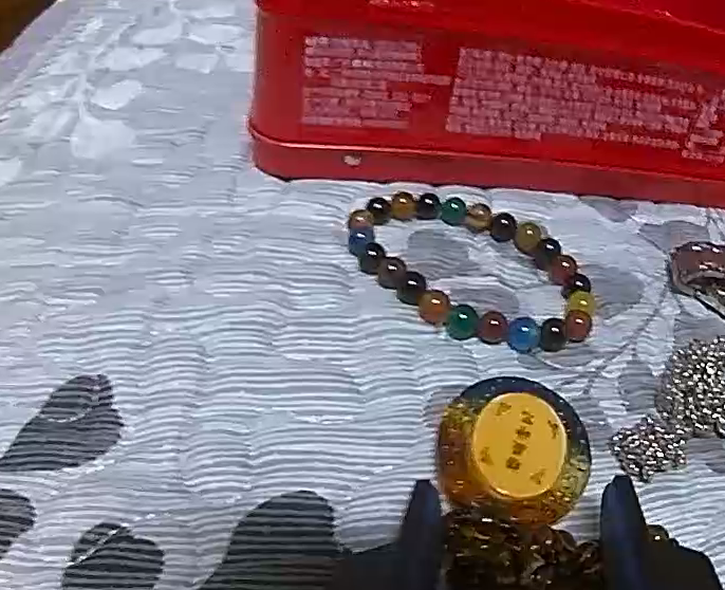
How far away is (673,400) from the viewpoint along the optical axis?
0.482 ft

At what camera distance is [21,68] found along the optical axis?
0.258 m

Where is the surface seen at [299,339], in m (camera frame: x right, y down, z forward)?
(-0.015, 0.011, 0.158)

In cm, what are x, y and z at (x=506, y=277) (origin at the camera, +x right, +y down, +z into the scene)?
(4.0, -0.5, 18.0)

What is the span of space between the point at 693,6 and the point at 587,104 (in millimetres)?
256

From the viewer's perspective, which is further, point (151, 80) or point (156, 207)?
point (151, 80)

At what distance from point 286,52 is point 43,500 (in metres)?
0.130

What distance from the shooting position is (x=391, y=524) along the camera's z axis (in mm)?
124

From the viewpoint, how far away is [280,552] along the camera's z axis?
119 mm

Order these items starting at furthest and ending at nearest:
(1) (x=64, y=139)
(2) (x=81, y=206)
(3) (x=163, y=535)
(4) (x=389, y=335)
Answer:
1. (1) (x=64, y=139)
2. (2) (x=81, y=206)
3. (4) (x=389, y=335)
4. (3) (x=163, y=535)

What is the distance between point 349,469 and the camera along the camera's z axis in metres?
0.132

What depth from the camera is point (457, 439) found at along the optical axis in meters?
0.131

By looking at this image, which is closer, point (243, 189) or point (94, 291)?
point (94, 291)

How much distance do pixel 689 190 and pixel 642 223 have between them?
0.026m

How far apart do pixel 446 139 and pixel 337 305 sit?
0.215 feet

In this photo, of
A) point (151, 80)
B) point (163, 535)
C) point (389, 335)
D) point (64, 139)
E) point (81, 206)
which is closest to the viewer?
point (163, 535)

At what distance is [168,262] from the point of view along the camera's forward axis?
174 millimetres

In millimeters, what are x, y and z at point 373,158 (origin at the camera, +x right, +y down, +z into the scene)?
(3, -42, 199)

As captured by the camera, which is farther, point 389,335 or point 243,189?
point 243,189

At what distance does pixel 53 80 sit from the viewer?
0.816 feet

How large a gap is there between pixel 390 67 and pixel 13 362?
0.128m

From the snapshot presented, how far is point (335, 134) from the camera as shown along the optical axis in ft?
0.635

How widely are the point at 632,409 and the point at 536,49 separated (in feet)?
0.342
